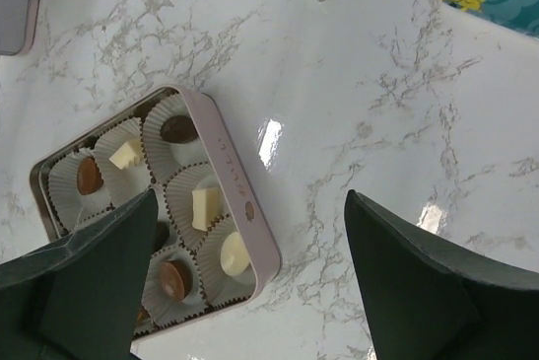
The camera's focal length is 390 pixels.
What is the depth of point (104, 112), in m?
0.395
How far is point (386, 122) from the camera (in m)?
0.301
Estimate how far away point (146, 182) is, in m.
0.363
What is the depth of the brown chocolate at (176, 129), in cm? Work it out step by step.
True size ≈ 2.5 cm
Edge pixels: (172, 118), (182, 143)
Size in pixels = √((182 − 172)² + (143 − 118)²) = 27 px
Depth = focal length × true size / size in pixels = 390 × 2.5 / 27 = 36.1 cm
